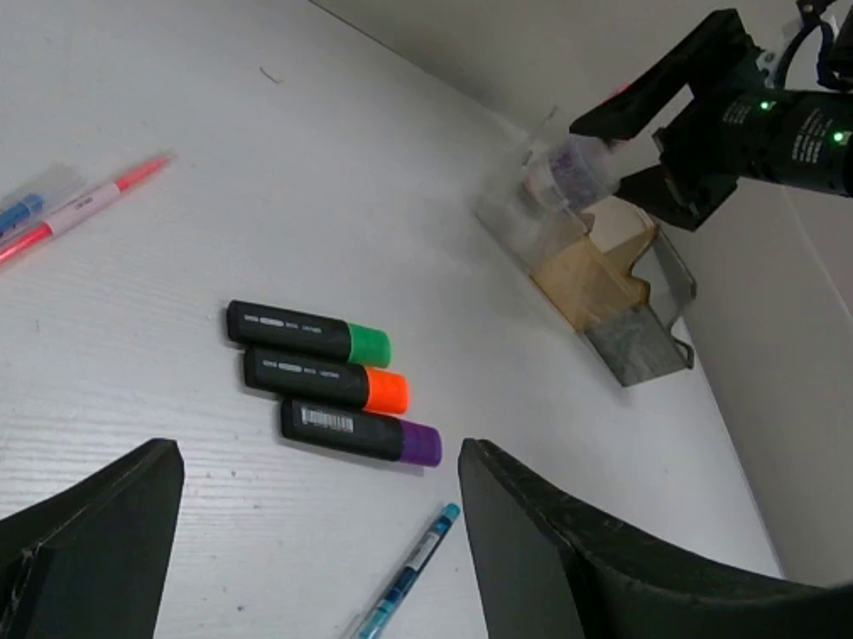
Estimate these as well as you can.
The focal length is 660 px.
Prompt: Look at the pink-red pen near (61,222): is the thin blue-white pen near (389,599) to its left or its right in the photo?
Response: Right

Prompt: To get the thin blue-white pen near (389,599) to the pink-red pen near (61,222), which way does it have to go in the frame: down or up?
Response: Up

Prompt: Does pushing the gripper 40 cm ahead make its fingertips overshoot the pink-red pen near (61,222)? (yes/no)
Response: Yes

